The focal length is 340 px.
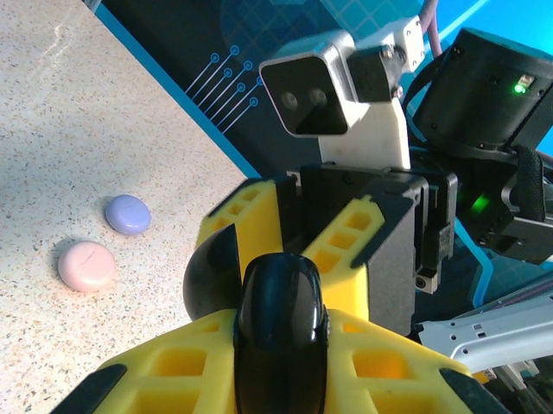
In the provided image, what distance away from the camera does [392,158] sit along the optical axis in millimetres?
170

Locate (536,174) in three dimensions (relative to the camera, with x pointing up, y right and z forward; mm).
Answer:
(20, 162, 208)

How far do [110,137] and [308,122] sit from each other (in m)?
0.37

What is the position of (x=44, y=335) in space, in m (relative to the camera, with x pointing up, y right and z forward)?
(-0.103, -0.185, 0.265)

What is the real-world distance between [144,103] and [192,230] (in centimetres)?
24.1

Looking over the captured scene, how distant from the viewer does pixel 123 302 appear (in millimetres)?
329

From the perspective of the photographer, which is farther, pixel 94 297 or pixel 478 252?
pixel 478 252

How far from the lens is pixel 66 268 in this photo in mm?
292

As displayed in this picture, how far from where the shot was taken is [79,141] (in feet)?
1.33

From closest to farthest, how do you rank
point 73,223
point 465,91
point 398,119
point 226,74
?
point 398,119
point 465,91
point 73,223
point 226,74

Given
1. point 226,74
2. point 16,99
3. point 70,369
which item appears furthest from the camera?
point 226,74

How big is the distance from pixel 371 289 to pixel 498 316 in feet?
1.23

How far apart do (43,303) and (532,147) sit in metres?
0.38

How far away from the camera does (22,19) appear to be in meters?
0.45

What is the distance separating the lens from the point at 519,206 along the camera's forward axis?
0.21 metres

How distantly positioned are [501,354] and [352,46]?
1.309ft

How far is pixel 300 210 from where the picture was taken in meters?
0.20

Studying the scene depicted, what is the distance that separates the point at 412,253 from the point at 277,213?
0.07 meters

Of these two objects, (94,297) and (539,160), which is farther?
(94,297)

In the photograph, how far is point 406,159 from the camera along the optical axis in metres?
0.17

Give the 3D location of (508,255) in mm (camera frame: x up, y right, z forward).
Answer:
(-33, 157, 226)

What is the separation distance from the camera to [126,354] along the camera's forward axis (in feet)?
0.22
